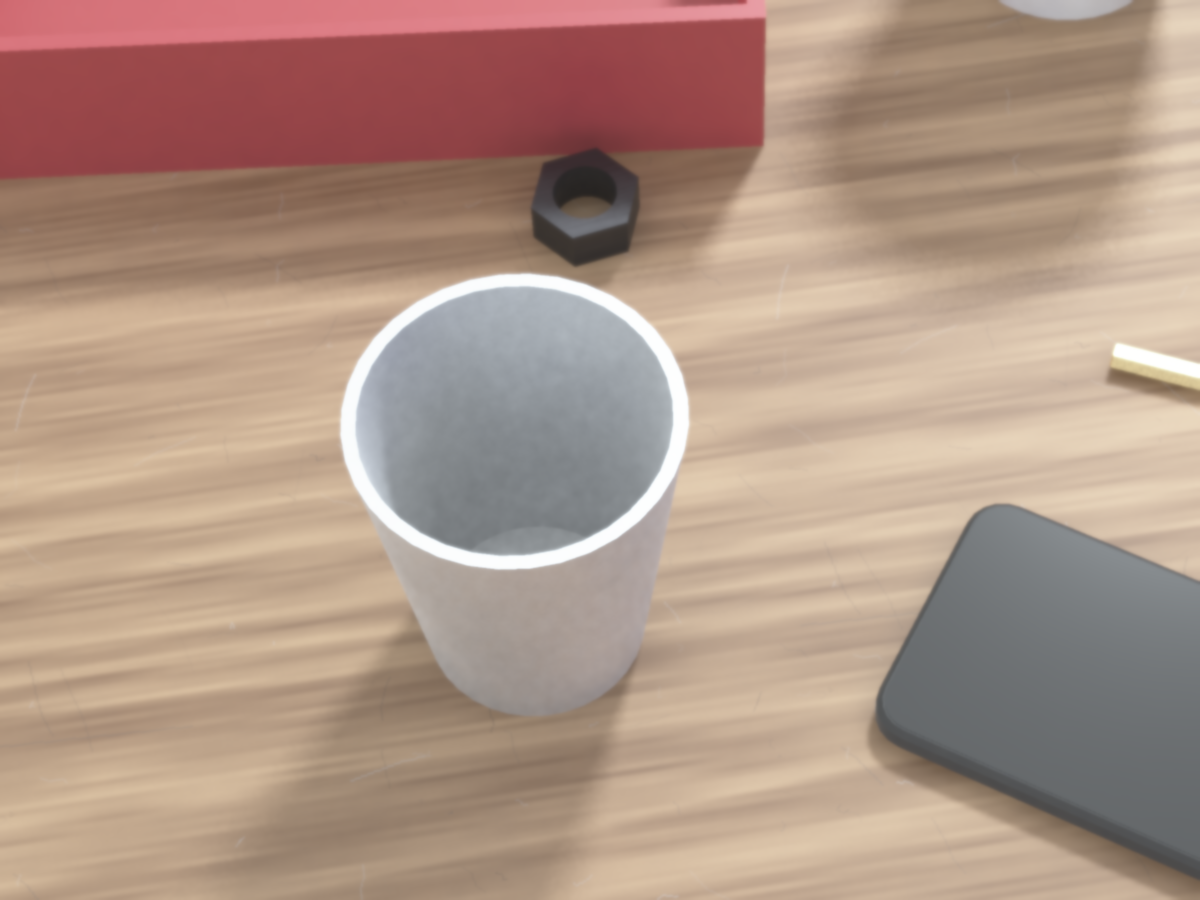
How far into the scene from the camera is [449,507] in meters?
0.747

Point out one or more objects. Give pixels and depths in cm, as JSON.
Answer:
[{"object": "cup", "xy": [521, 470], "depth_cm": 75.0}]

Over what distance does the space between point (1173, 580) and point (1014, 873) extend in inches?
3.31

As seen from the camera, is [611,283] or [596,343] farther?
[611,283]

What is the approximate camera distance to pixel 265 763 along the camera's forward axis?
0.741 meters

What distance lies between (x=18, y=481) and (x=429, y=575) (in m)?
0.154

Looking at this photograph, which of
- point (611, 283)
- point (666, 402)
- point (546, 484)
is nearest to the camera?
point (666, 402)

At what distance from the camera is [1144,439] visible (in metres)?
0.779

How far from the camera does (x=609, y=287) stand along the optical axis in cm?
80.9

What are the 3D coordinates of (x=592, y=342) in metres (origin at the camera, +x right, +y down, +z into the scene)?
(-0.002, -0.024, 0.707)

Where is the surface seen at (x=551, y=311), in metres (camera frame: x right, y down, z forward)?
(-0.011, -0.031, 0.704)

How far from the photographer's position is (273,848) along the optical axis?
72.9cm

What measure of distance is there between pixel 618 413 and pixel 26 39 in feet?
0.629

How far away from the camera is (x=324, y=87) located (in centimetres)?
80.5

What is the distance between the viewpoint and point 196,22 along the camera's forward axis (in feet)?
2.810

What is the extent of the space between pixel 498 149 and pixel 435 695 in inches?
6.36

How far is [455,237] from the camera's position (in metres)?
0.819

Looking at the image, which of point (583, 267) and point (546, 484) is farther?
point (583, 267)
